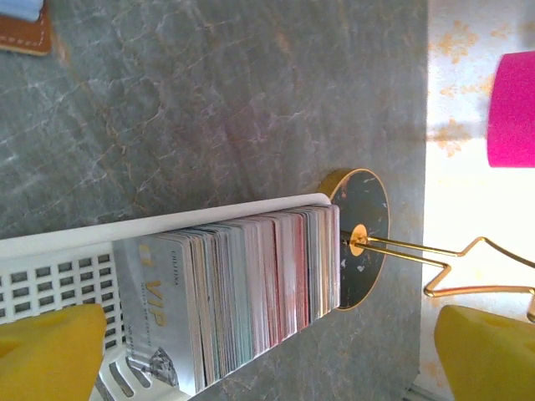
Question: lateral offset of the white tray seen at (58, 271) from the gripper fingers?
Answer: left 109 mm

Question: Fingertips to the cards seen at (252, 285): how far?
Answer: ~100 mm

Question: How far is the gold rack seen at (359, 242) from where the fingertips are?
Answer: ~270 mm

Question: How much more must the gripper move forward for its fingers to be level with the white tray seen at (58, 271)?
Answer: ~64 mm

